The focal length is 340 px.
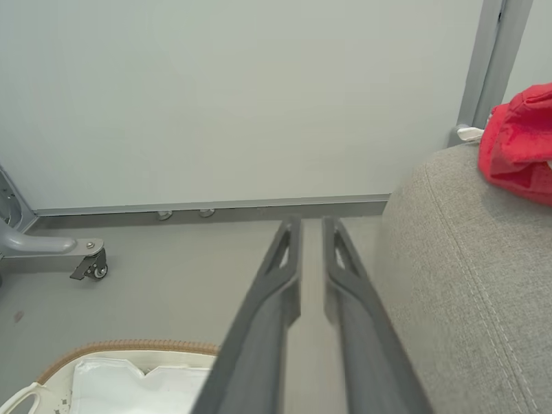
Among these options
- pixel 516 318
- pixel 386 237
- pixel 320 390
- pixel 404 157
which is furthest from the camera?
pixel 404 157

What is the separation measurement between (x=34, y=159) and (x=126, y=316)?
0.39 m

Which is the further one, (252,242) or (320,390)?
(252,242)

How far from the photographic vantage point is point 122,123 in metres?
0.67

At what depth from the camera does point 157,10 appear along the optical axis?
0.54m

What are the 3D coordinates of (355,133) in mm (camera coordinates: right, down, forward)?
(158, -144, 650)

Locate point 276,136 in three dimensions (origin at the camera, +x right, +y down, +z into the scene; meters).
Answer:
(0.001, -0.140, 0.666)

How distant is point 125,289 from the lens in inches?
28.07

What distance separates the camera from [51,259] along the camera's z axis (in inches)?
31.76

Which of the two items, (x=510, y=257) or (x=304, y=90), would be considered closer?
(x=510, y=257)

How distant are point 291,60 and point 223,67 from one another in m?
0.12

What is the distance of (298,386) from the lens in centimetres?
51.7

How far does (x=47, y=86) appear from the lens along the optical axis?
2.069 ft

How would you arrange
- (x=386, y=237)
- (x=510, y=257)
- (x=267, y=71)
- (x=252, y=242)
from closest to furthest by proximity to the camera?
(x=510, y=257) < (x=386, y=237) < (x=267, y=71) < (x=252, y=242)

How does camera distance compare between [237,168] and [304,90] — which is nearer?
[304,90]

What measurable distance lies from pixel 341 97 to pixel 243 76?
0.18 m

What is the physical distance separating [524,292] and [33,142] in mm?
850

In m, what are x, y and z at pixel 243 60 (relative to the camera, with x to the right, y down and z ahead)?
(-0.055, -0.253, 0.578)

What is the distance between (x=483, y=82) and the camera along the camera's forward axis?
0.57 m

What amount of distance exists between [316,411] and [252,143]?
47.8 cm

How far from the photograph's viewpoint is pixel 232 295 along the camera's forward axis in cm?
66.5

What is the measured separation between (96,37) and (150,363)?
521 millimetres

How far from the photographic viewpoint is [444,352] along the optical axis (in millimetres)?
238
